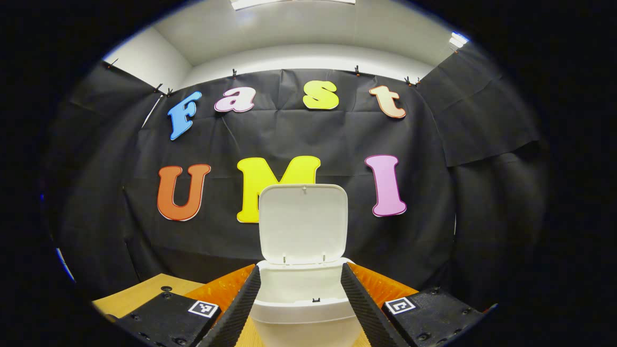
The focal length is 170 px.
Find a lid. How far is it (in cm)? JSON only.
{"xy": [302, 209], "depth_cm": 30.7}
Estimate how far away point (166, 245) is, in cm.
52.0
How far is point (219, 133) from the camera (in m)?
0.652
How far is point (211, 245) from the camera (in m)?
0.558
